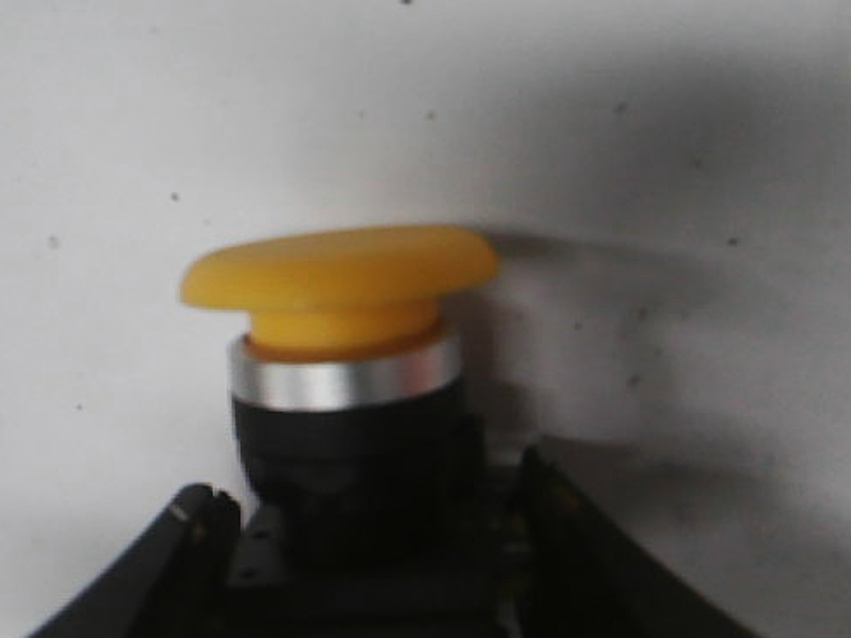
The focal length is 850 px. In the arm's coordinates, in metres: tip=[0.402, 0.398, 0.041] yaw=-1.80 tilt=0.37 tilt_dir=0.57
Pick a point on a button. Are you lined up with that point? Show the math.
Button: pixel (343, 369)
Where the gripper would land: (379, 543)
Error right in the picture ≈ 0.003 m
Error up in the picture ≈ 0.028 m
Picture right, in the arm's axes = (cos(yaw), sin(yaw)) = (cos(-1.80), sin(-1.80)) = (-0.227, -0.974)
Picture up, in the arm's axes = (-sin(yaw), cos(yaw)) = (0.974, -0.227)
Move = error right × picture right + error up × picture up = 0.003 × (-0.227, -0.974) + 0.028 × (0.974, -0.227) = (0.027, -0.009) m
Target = tip + move = (0.402, 0.398) + (0.027, -0.009) = (0.429, 0.389) m
Length of the move = √(0.027² + (-0.009)²) = 0.028 m
Lined up (within 0.02 m)? 0.028 ≥ 0.02, so no
